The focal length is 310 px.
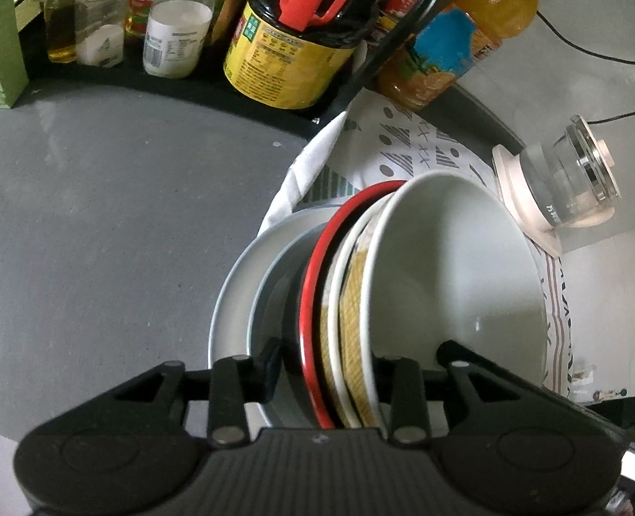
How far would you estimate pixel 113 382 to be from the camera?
6.38 inches

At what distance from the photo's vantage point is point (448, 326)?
19.5cm

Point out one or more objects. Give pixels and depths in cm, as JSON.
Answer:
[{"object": "red-rimmed black bowl", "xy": [312, 292], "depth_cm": 11.5}]

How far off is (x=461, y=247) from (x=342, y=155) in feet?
0.547

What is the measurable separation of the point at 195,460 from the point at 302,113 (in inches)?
11.18

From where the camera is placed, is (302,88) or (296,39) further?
(302,88)

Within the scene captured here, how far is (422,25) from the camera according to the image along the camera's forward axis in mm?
285

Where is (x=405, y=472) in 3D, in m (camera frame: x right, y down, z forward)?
(0.016, 0.039, 0.045)

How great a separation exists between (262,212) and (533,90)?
507 millimetres

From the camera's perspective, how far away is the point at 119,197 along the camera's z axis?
197 mm

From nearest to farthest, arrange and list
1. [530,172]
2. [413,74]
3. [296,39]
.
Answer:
[296,39] < [413,74] < [530,172]

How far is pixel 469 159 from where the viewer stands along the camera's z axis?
0.422m

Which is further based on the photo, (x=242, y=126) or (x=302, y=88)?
(x=242, y=126)

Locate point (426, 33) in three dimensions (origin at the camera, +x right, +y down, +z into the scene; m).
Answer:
(0.131, -0.273, 0.286)

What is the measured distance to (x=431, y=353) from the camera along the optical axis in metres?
0.189

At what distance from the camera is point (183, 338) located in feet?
0.636

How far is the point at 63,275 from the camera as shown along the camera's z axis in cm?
16.3

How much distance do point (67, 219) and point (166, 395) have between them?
0.626ft
